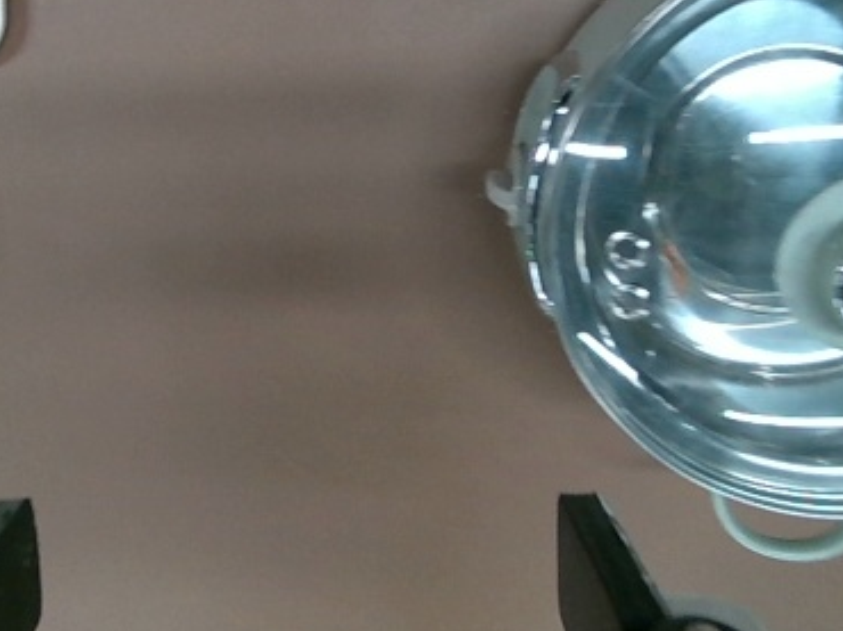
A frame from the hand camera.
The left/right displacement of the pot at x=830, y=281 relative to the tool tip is 0.18 m right.
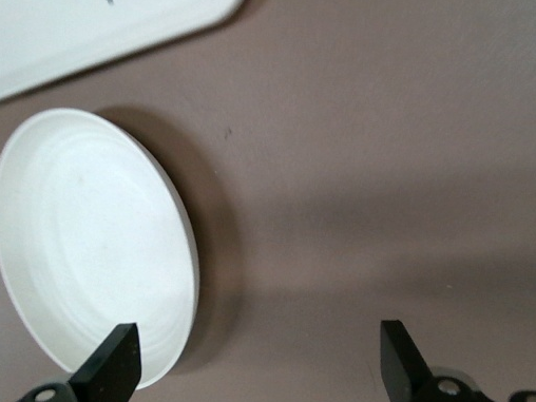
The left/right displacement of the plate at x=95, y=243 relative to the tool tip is 0.13 m left.
